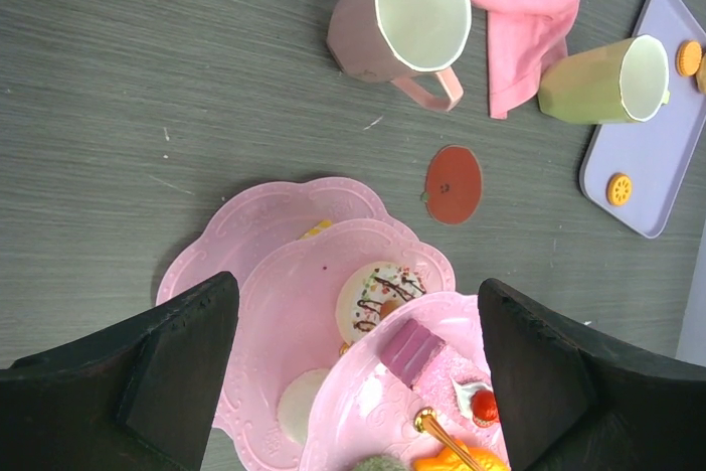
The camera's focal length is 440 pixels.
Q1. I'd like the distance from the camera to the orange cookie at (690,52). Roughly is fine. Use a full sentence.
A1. Relative to the camera, the orange cookie at (690,52) sits at a depth of 63 centimetres.

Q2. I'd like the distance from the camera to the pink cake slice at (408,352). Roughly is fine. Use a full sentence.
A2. Relative to the camera, the pink cake slice at (408,352) sits at a depth of 20 centimetres.

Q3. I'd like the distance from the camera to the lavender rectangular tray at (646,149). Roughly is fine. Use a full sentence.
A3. Relative to the camera, the lavender rectangular tray at (646,149) sits at a depth of 63 centimetres.

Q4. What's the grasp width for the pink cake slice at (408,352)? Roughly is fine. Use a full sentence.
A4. The width across the pink cake slice at (408,352) works out to 2 centimetres.

